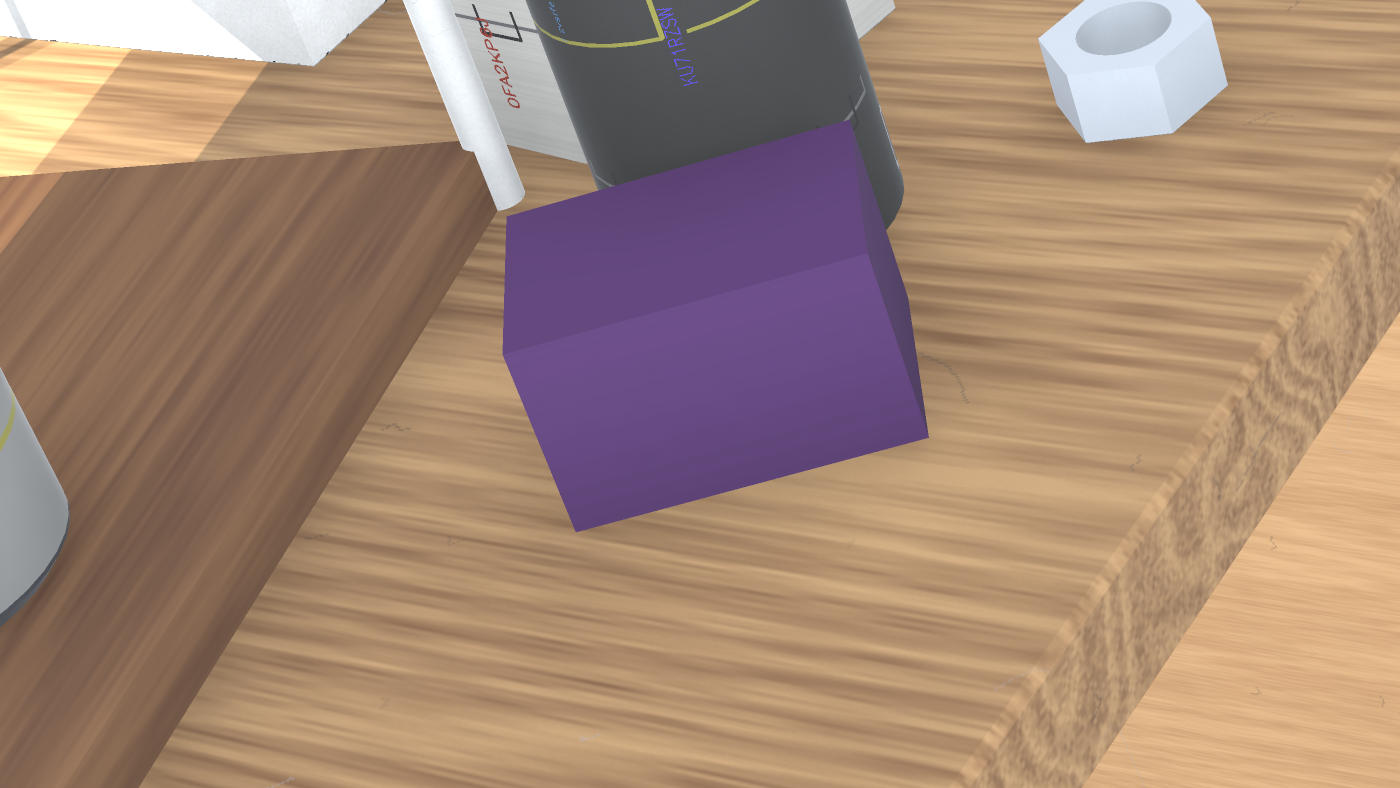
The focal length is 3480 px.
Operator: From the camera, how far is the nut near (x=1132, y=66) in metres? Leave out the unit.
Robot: 0.707
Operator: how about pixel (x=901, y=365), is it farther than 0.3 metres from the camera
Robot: Yes
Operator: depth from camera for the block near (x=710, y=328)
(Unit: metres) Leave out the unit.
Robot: 0.640
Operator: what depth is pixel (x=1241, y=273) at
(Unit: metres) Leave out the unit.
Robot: 0.668
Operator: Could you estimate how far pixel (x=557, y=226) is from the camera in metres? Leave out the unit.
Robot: 0.673
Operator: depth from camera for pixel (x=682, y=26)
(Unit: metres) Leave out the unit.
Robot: 0.664
